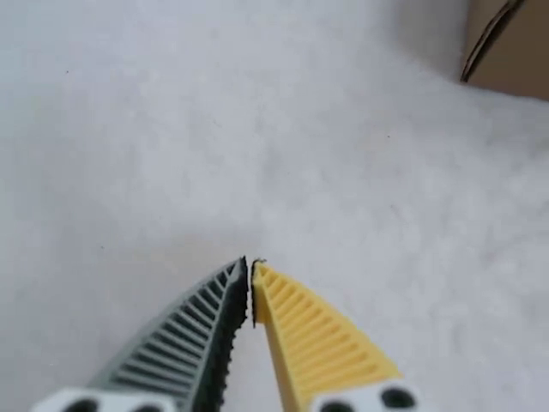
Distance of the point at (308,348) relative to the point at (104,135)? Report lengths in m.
approximately 0.138 meters
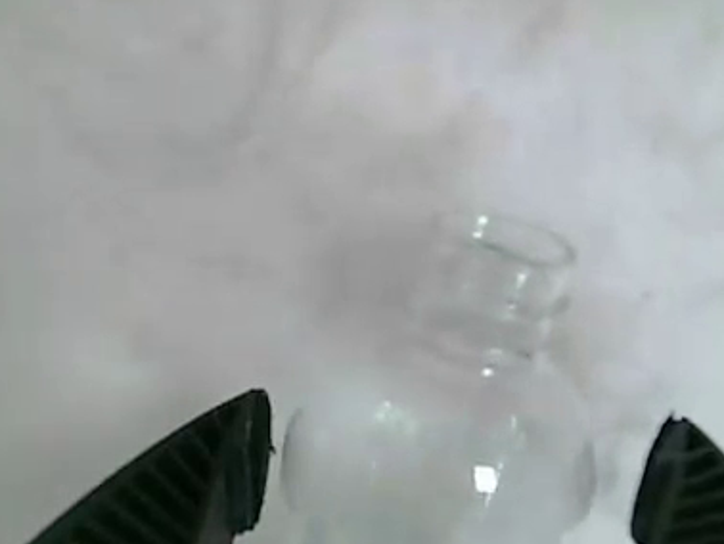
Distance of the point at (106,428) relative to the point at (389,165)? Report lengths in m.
approximately 0.063 meters
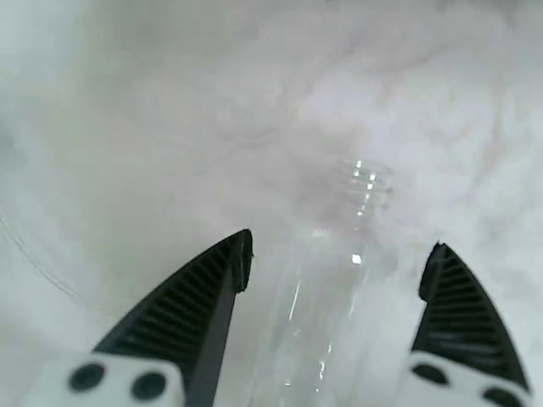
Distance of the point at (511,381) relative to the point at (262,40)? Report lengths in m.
approximately 0.118 meters
